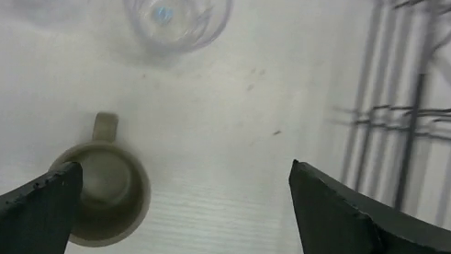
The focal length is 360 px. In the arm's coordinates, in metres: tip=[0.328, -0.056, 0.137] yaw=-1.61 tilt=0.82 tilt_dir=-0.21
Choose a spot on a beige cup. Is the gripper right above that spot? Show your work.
Beige cup: pixel (114, 203)
Where the gripper would land: (159, 153)
Offset right in the picture ≈ -0.035 m
Offset up in the picture ≈ -0.036 m
Picture right, in the arm's axes = (cos(yaw), sin(yaw)) = (cos(-1.61), sin(-1.61)) = (-0.039, -0.999)
Picture up, in the arm's axes = (-sin(yaw), cos(yaw)) = (0.999, -0.039)
Move = offset right · picture right + offset up · picture up = -0.035 · (-0.039, -0.999) + (-0.036) · (0.999, -0.039) = (-0.035, 0.036) m
Goal = tip + move = (0.328, -0.056) + (-0.035, 0.036) = (0.293, -0.020) m
Length of the move = √((-0.035)² + 0.036²) = 0.050 m
Lined up (within 0.02 m)? 0.050 ≥ 0.02, so no
